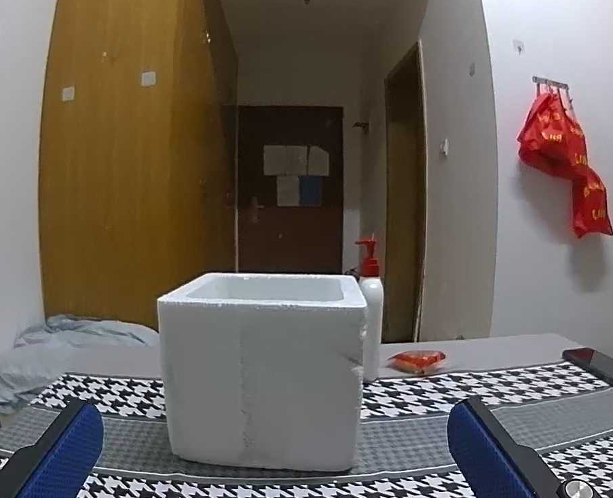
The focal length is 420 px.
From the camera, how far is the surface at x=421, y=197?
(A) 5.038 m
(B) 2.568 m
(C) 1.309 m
(B) 2.568 m
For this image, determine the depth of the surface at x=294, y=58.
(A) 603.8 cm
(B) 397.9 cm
(B) 397.9 cm
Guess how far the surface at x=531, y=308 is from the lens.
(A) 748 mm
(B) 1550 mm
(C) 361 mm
(B) 1550 mm
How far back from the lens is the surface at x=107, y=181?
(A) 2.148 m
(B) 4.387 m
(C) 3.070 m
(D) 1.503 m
(D) 1.503 m
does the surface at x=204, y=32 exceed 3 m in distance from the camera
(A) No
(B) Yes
(A) No
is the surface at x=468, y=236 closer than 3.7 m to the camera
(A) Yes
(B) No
(A) Yes
